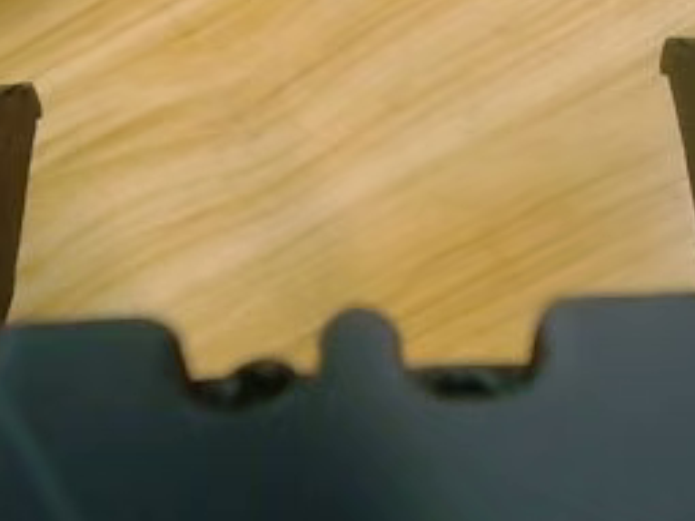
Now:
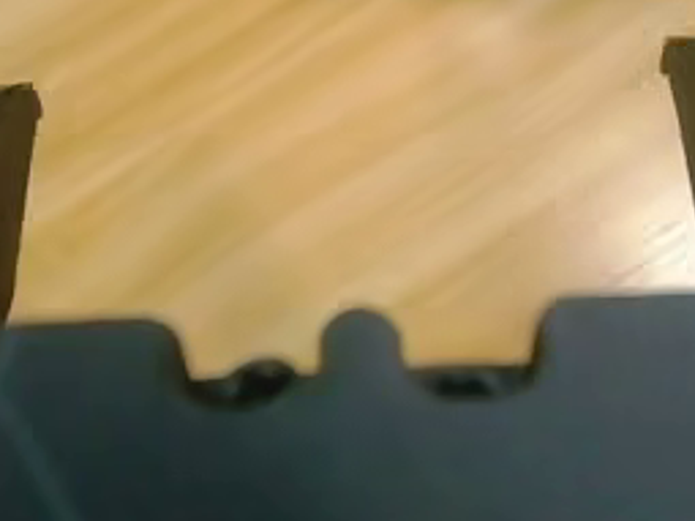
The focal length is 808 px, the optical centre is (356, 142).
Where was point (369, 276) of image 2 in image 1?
[540, 64]
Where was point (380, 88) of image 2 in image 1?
out of view
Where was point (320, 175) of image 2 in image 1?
out of view
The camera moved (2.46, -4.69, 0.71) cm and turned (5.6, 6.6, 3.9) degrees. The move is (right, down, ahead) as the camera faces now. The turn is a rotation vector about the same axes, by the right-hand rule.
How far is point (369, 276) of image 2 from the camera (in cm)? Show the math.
In image 1: (540, 64)
Lens distortion: small
Without the rotation = (540, 64) rotated by (-5.6, -6.6, -3.9) degrees = (441, 135)
Disparity in y = 135 - 276 = -141 px
Pixels from centre = 135 - 142 = -7 px
Depth = (focal length · move down - pixels from centre · move ahead) / disparity = (808 · (-4.69) - (-7) · 0.71) / (-141) = (-3789.52 - (-4.97)) / (-141) = -3784.55 / (-141) = 26.8 cm
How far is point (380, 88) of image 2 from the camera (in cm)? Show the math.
In image 1: out of view, so can't triangulate
Estimated depth ≈ 28.4 cm
